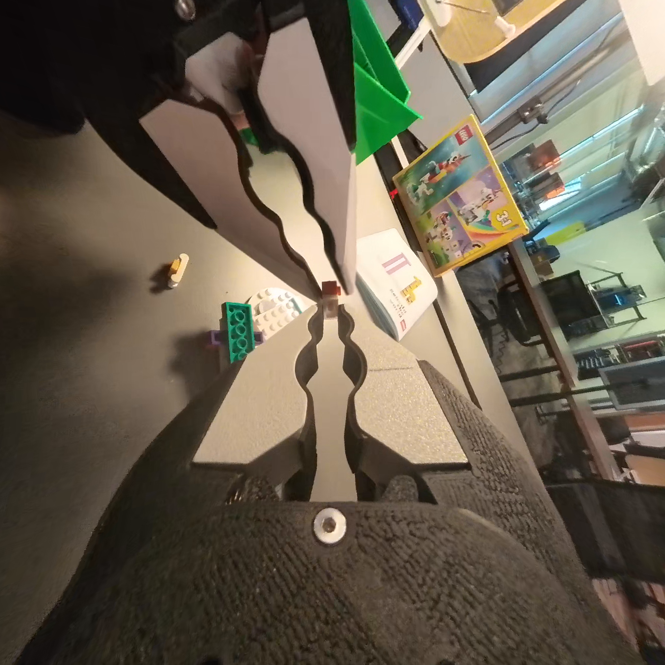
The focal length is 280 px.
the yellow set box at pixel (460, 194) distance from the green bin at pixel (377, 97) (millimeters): 230
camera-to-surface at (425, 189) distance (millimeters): 463
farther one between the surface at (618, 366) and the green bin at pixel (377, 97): surface at (618, 366)
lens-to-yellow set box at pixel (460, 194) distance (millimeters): 432
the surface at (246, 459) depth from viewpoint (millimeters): 65
